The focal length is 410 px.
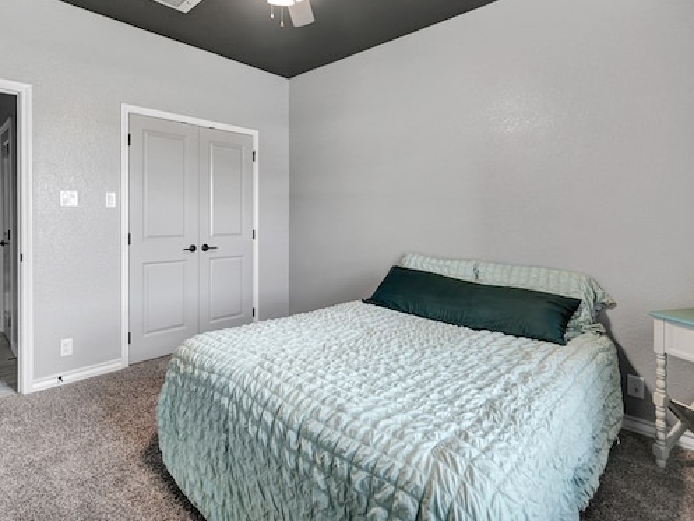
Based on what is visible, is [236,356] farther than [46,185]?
No

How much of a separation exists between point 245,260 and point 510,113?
8.43 ft

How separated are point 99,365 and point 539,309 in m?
3.00

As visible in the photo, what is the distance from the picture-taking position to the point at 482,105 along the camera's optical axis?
2.86 m

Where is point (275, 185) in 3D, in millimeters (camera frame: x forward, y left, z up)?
(4174, 740, 773)

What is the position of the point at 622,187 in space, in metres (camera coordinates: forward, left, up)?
(2.38, -1.51, 0.40)

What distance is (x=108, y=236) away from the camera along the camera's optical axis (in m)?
2.95

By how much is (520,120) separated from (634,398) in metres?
1.77

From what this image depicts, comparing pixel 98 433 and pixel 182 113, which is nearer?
pixel 98 433

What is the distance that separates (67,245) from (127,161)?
76 centimetres

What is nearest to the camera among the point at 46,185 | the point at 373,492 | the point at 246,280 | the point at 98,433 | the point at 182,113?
the point at 373,492

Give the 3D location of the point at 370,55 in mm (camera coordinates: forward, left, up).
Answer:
(3472, -190, 1724)

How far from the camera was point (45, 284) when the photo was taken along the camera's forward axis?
265cm

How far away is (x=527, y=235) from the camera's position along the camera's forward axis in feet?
8.90

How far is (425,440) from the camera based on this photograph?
1.05 meters

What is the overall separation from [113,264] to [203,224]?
840mm

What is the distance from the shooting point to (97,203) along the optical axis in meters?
2.89

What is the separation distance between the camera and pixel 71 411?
237cm

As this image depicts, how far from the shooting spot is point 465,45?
2.94 metres

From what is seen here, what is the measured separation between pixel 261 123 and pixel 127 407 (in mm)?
2773

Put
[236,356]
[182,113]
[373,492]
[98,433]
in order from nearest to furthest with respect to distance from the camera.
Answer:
[373,492]
[236,356]
[98,433]
[182,113]

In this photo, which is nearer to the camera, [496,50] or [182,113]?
[496,50]

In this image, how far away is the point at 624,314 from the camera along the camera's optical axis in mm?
2404
